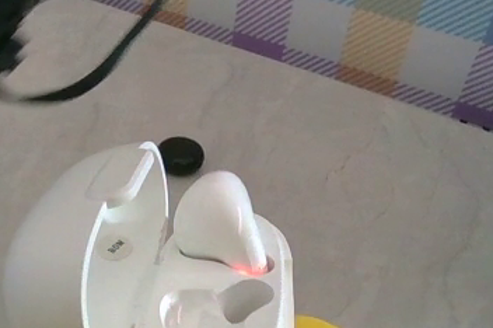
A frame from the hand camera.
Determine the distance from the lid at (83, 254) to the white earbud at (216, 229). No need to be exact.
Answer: 0.03 m.
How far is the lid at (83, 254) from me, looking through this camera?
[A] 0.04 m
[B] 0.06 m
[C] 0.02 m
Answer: B
